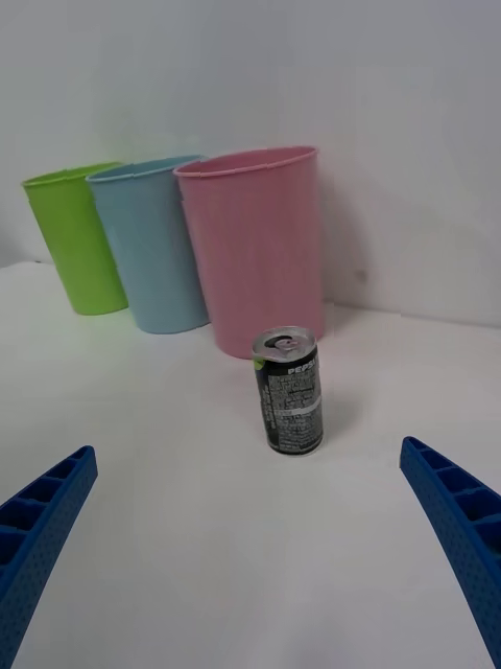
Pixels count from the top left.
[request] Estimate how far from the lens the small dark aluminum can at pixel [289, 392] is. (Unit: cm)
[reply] About 32.6 cm from the camera.
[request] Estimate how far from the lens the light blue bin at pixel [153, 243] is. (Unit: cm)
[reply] About 53.1 cm from the camera.
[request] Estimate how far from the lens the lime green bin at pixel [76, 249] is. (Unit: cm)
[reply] About 64.0 cm from the camera.
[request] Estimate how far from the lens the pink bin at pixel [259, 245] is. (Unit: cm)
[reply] About 43.0 cm from the camera.
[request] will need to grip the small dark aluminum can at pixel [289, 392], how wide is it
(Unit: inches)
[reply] 2.0 in, roughly.
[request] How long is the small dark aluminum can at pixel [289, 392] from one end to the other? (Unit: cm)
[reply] Maybe 11.1 cm.
